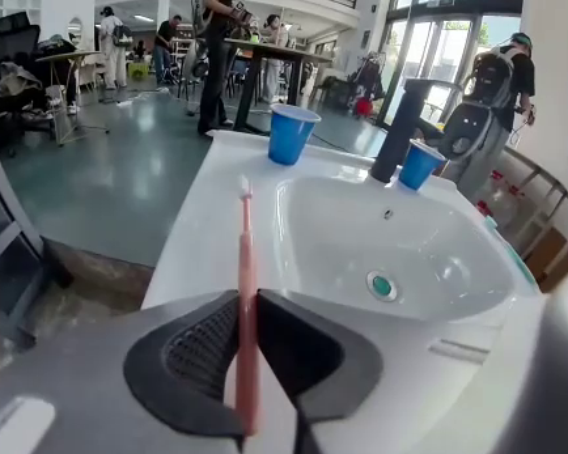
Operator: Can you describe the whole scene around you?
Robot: My gripper is holding a slim pink object close to a white sink with a black faucet and a blue cup on either side of the faucet. Beyond it is a large room with a shiny greenish-grey floor, tables and several people standing around. On the right, a person wearing a backpack is near some glass doors.
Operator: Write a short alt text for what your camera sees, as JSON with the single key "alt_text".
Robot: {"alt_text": "A gripper holds a slim pink object in front of a white sink with two blue cups on it, with several people in a large room behind."}
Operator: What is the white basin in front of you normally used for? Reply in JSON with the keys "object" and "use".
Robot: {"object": "sink", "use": "washing hands or rinsing things under running water"}
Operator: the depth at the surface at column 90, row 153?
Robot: 88.2 cm.
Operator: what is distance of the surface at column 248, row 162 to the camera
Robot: 26.1 cm.
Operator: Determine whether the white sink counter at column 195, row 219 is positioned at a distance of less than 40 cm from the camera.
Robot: Yes.
